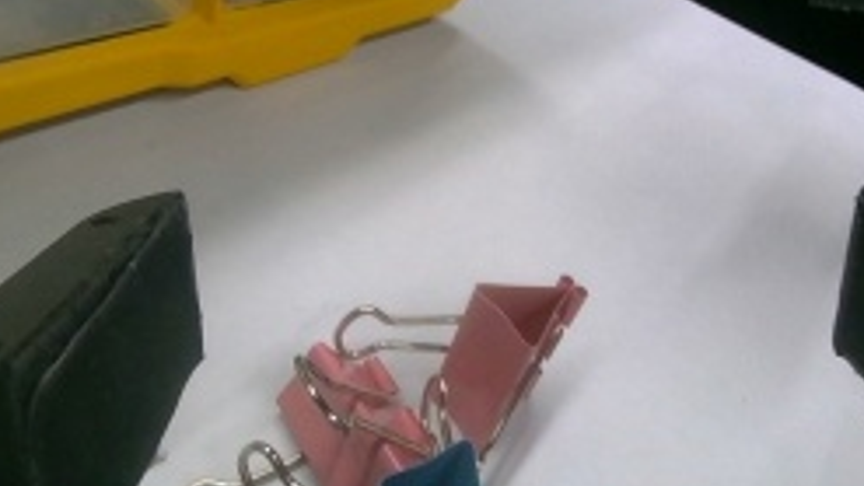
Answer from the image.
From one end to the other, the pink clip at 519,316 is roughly 3.9 cm.
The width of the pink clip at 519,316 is 2.1 cm.
